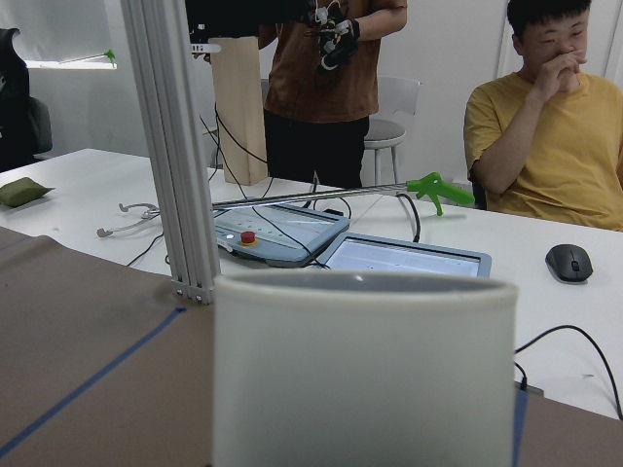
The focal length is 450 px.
Along the viewing direction, how far away is the spot at pixel 85,179? Measure in cm. Tell me briefly.
The depth of the spot at pixel 85,179 is 137.9 centimeters.
Along the viewing direction, how far away is the spot at pixel 393,128? Measure in cm. Tell me briefly.
The depth of the spot at pixel 393,128 is 204.4 centimeters.
Along the viewing direction, how far away is the spot at pixel 191,346? Measure in cm. Tell me briefly.
The depth of the spot at pixel 191,346 is 51.9 centimeters.
Along the viewing direction, how far away is the spot at pixel 107,271? Measure in cm. Tell me briefly.
The depth of the spot at pixel 107,271 is 67.7 centimeters.
Along the viewing direction, how far away is the spot at pixel 341,162? Measure in cm. Tell me briefly.
The depth of the spot at pixel 341,162 is 162.8 centimeters.
Along the viewing direction, how far away is the spot at pixel 208,322? Measure in cm. Tell me briefly.
The depth of the spot at pixel 208,322 is 55.9 centimeters.
